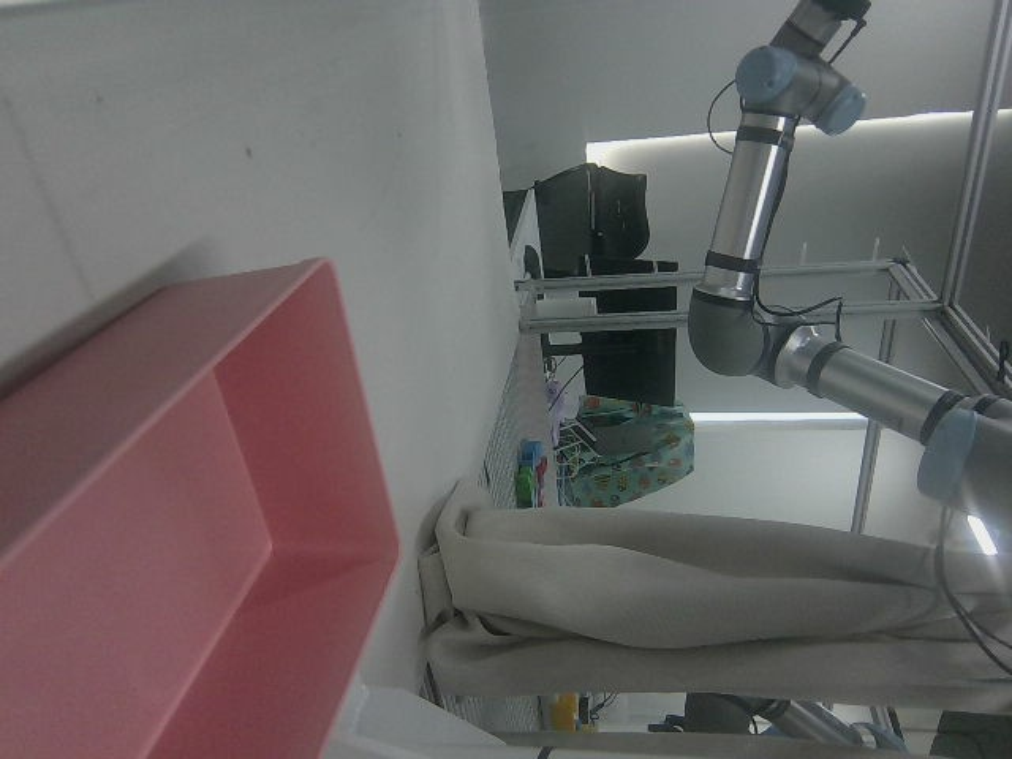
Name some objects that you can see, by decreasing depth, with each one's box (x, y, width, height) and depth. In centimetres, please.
1. beige cloth: [421, 484, 591, 228], 86.6 cm
2. pink plastic box: [0, 261, 397, 498], 46.8 cm

